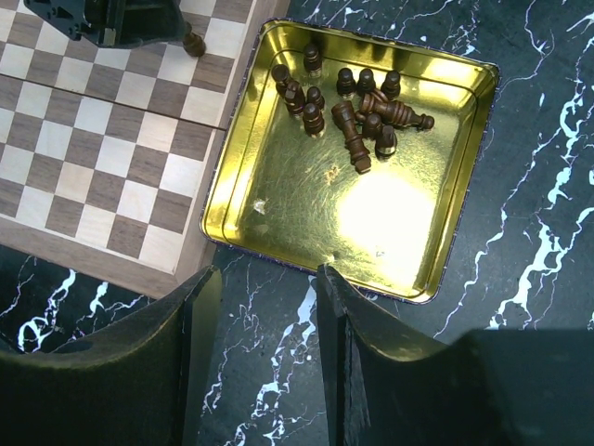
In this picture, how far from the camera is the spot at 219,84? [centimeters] 32.2cm
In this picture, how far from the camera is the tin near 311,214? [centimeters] 32.5cm
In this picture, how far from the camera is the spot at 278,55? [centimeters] 31.7cm
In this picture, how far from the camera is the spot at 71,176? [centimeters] 33.5cm
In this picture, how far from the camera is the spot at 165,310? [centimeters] 9.8cm
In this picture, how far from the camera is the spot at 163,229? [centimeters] 32.0cm
